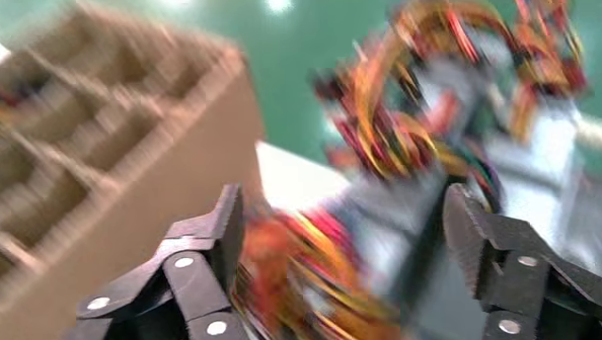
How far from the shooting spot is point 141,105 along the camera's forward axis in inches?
18.54

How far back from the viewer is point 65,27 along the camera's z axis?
1.820ft

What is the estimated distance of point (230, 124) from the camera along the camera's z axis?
1.540 ft

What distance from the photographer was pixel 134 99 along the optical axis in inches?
18.62

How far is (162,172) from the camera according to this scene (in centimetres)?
39.9

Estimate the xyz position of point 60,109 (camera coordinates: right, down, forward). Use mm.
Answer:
(-260, -65, 485)

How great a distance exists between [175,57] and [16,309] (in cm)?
32.5

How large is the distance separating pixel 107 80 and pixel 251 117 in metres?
0.187

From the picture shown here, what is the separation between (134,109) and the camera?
47.0 centimetres

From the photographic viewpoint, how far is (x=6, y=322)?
308mm

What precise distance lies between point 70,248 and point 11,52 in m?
0.300

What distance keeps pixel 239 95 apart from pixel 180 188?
0.386ft

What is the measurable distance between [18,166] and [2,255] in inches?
4.19

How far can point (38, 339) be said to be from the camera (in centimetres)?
33.2

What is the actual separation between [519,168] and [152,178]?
12.01 inches

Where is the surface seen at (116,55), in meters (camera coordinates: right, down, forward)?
(-0.225, -0.140, 0.548)

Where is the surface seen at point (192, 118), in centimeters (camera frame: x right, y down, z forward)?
(-10.2, -4.8, 41.8)

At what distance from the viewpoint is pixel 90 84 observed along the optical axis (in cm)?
49.9
